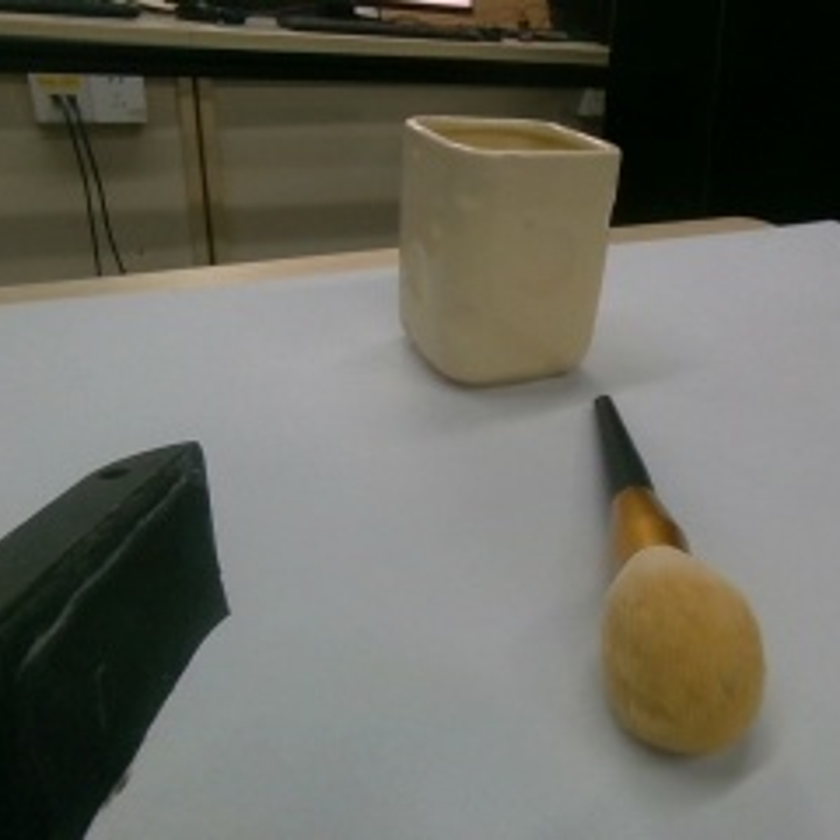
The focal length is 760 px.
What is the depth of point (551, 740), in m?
0.192
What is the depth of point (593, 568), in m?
0.252
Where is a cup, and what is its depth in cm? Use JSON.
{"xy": [509, 246], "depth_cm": 32.1}
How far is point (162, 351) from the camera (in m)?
0.363
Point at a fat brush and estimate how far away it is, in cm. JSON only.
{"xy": [663, 607], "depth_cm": 18.5}
